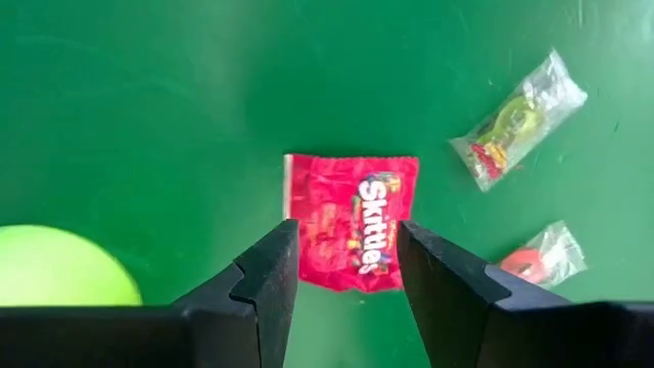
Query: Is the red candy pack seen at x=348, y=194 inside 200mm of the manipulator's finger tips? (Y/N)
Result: Y
